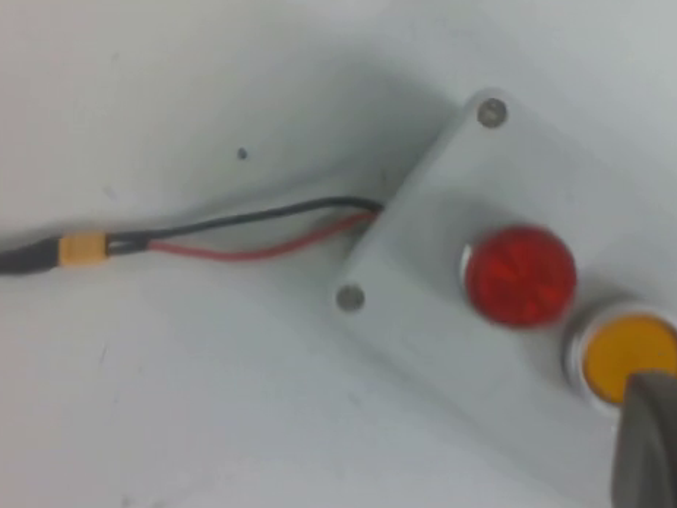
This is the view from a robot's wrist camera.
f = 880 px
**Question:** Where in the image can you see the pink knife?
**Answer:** no pink knife visible

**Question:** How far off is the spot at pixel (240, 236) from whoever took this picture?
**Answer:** approx. 29.7 cm

